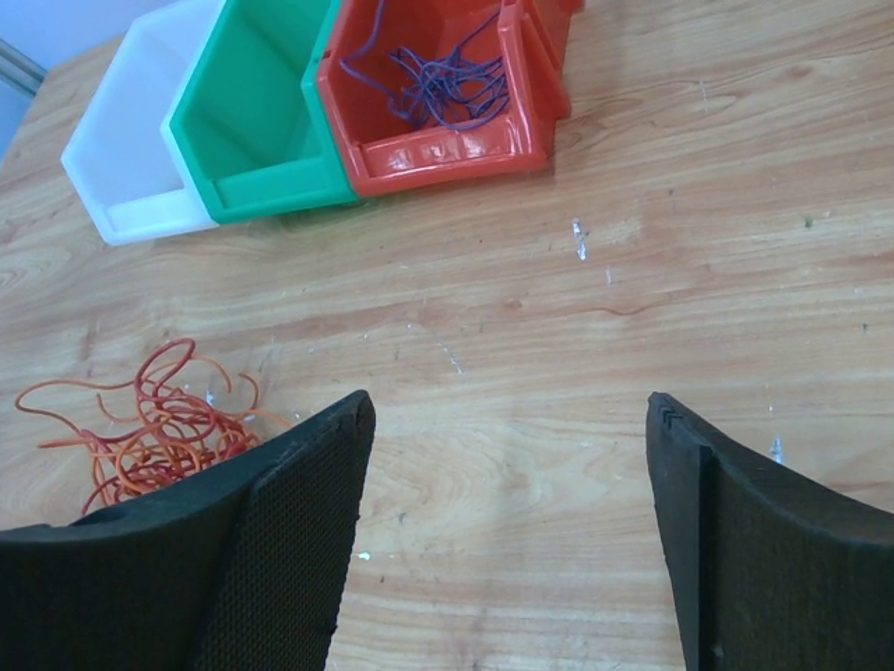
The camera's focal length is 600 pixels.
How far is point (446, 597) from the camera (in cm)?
26.0
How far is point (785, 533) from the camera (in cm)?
7.0
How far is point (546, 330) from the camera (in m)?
0.295
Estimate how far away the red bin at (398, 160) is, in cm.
32.7
